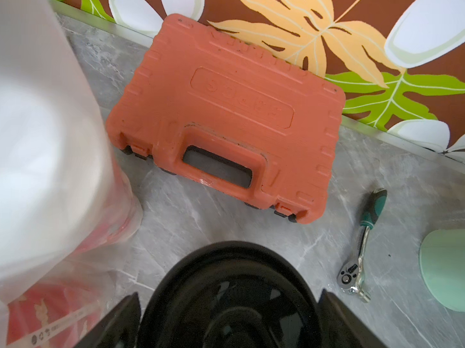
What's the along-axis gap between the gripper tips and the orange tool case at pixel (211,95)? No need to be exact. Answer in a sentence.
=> The gripper's remaining advance to be level with the orange tool case is 22 cm.
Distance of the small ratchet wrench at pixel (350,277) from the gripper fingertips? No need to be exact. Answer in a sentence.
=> The distance separating the small ratchet wrench from the fingertips is 25 cm.
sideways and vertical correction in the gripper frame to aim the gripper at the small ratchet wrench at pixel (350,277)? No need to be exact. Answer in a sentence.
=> Aligning the claw with the small ratchet wrench at pixel (350,277) in the gripper frame takes 16 cm to the right and 13 cm down.
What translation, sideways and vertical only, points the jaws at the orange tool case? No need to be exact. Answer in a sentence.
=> You point straight at the orange tool case after moving 2 cm to the left and 6 cm up.
